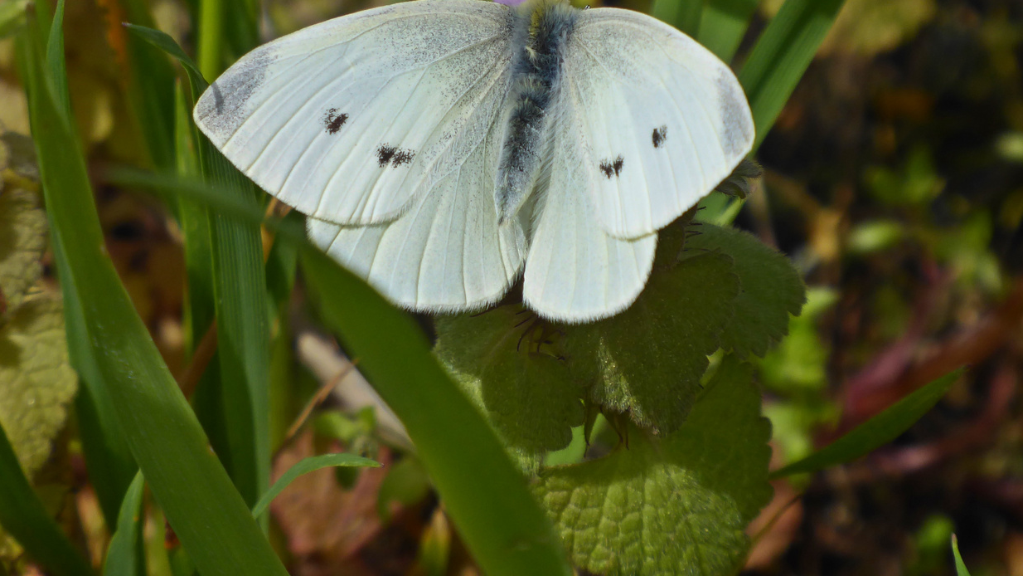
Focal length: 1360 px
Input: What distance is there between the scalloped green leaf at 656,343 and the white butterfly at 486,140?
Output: 0.9 inches
